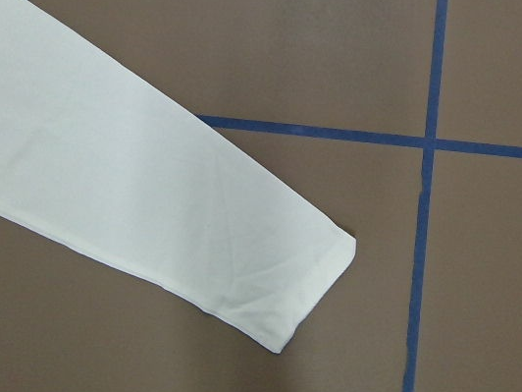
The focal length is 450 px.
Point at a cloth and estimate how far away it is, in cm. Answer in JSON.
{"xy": [83, 156], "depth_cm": 42.6}
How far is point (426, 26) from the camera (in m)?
0.418
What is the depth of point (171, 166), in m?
0.420
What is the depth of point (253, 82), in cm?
42.3
